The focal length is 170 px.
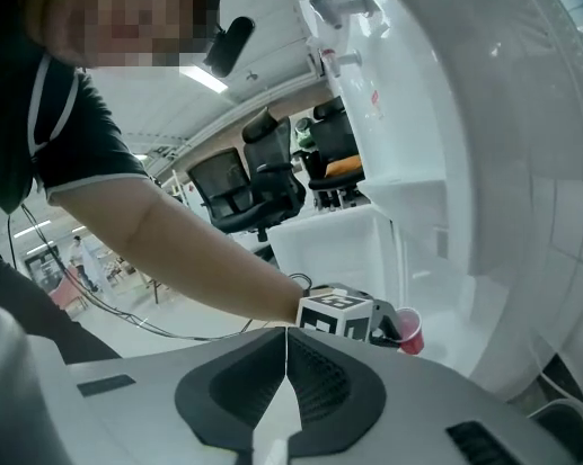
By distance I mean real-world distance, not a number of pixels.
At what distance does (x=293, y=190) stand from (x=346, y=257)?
0.664 m

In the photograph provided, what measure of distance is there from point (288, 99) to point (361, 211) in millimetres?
3824

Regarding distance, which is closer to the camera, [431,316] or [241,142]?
[431,316]

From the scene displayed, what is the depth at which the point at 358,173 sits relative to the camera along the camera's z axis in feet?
3.434

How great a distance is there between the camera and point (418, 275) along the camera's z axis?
31.5 cm

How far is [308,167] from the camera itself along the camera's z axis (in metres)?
1.430

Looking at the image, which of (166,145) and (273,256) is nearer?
(273,256)

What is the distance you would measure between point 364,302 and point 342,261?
0.754 feet

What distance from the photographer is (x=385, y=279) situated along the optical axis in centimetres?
37.2

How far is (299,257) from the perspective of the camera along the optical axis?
43.8 cm

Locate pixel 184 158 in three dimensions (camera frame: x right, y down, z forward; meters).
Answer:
(-2.880, -2.045, 4.032)

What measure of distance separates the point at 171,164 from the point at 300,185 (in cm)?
489.4

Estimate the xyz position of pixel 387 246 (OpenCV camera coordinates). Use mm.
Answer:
(211, 28, 347)

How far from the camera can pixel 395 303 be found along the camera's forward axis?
36.9 centimetres

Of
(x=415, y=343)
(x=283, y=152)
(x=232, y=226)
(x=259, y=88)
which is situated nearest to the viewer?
(x=415, y=343)

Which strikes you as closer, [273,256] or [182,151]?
[273,256]

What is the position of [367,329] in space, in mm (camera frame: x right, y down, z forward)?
(91, 115, 177)

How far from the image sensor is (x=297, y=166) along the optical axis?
3269 mm

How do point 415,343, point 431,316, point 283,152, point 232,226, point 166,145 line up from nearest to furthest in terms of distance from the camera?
point 415,343 < point 431,316 < point 232,226 < point 283,152 < point 166,145

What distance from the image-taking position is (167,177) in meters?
4.348

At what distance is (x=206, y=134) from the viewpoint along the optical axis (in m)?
3.504

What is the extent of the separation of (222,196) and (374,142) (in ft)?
3.748

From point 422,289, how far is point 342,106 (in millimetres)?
1666
